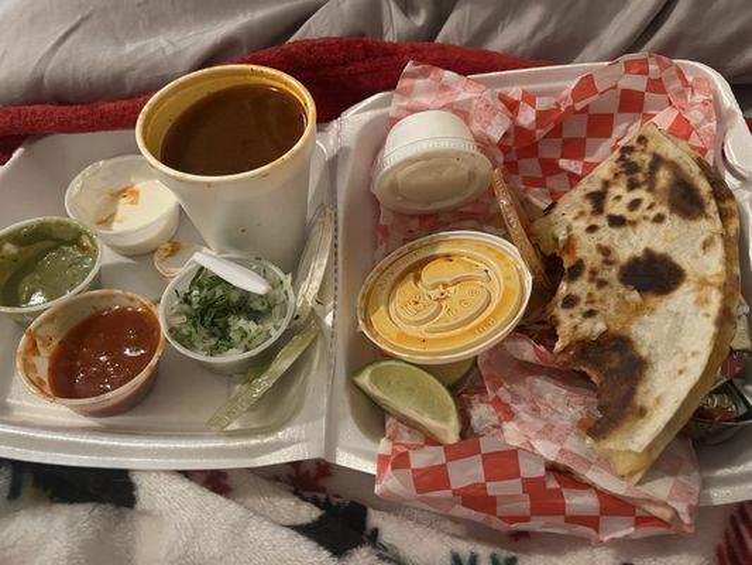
**For a 130 millimeters opening, is the yellow cheese sauce cup at (445, 297) narrow enough?**
Yes

**What's the z-distance of the yellow cheese sauce cup at (445, 297) from the camera?**
Measured from the camera, the yellow cheese sauce cup at (445, 297) is 492 millimeters away.

**Guess how far the red and white checkered paper at (519, 372) is from the lens.**
In camera coordinates, the red and white checkered paper at (519, 372) has a depth of 489 millimeters.

